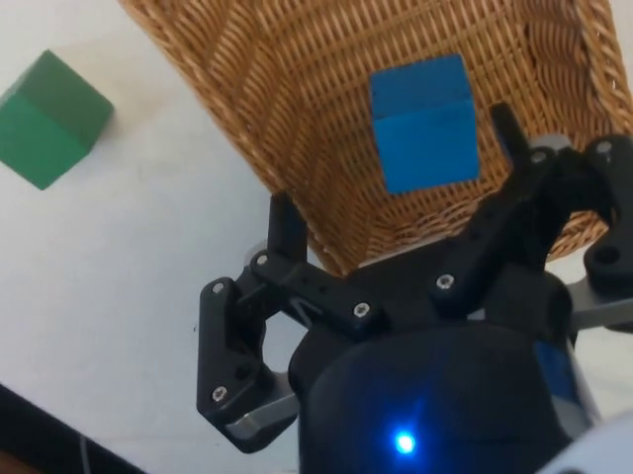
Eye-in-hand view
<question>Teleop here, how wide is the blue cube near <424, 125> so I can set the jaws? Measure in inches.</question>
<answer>around 2.0 inches</answer>
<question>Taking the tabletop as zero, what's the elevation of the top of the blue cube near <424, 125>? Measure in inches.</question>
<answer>around 2.7 inches</answer>
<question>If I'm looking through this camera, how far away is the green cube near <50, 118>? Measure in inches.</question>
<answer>around 13.3 inches</answer>
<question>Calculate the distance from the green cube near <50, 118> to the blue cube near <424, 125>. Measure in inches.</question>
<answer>around 8.1 inches</answer>
